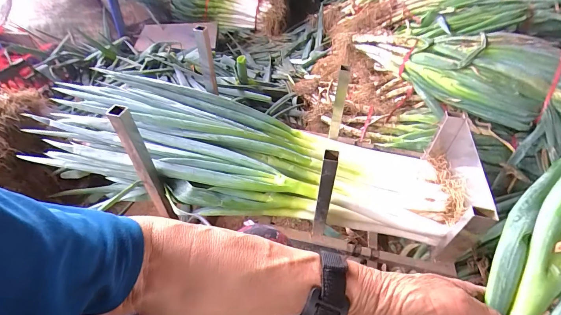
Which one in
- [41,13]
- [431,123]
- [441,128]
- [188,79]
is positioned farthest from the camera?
[41,13]

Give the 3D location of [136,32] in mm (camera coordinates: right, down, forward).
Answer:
(-758, -659, 1548)

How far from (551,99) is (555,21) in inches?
18.55

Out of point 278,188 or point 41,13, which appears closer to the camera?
point 278,188

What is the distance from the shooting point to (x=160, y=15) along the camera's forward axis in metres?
1.55

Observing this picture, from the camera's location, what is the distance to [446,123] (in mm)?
675

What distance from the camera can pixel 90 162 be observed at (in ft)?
2.08

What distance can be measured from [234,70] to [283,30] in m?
0.41

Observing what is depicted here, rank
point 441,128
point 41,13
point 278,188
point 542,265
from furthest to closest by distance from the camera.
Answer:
point 41,13 > point 441,128 > point 278,188 > point 542,265

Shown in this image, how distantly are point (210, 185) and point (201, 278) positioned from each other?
1.151 feet

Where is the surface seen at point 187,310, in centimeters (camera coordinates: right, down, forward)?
(-7.9, 13.0, 24.9)

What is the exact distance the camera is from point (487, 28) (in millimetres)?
1074

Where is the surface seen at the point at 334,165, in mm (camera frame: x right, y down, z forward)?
(86, 14, 470)

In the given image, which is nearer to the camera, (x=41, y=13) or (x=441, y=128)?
(x=441, y=128)

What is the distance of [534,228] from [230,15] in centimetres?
140.1

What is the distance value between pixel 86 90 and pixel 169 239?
633 millimetres

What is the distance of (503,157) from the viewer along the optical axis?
2.788ft

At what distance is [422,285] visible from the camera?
0.811 feet

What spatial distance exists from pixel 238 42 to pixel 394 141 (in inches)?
33.71

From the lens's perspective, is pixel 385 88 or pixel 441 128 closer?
pixel 441 128

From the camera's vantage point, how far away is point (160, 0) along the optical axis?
1577 mm

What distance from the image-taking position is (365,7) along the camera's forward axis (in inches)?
53.74

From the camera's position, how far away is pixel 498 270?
26.9 cm
